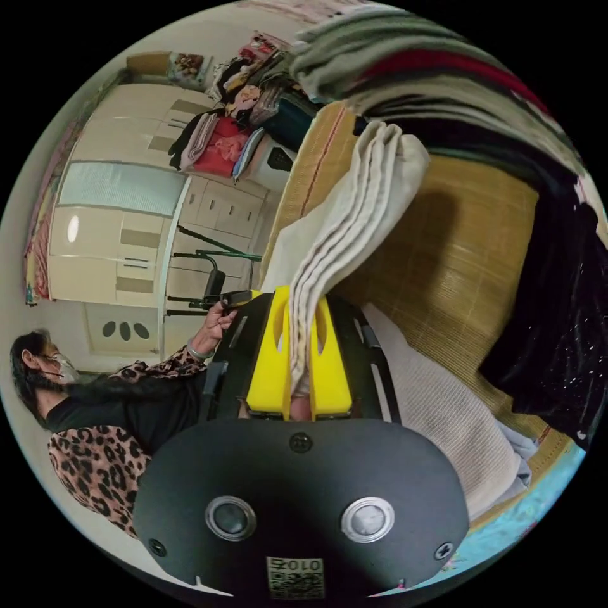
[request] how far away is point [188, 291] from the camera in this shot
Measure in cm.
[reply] around 180.3 centimetres
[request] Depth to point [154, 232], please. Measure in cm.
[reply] around 125.7 centimetres
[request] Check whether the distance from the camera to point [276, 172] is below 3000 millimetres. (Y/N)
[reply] Y
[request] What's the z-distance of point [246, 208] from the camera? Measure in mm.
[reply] around 1707 millimetres
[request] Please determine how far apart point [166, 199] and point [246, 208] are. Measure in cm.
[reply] around 85.9 centimetres
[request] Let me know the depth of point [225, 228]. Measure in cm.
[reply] around 169.0 centimetres
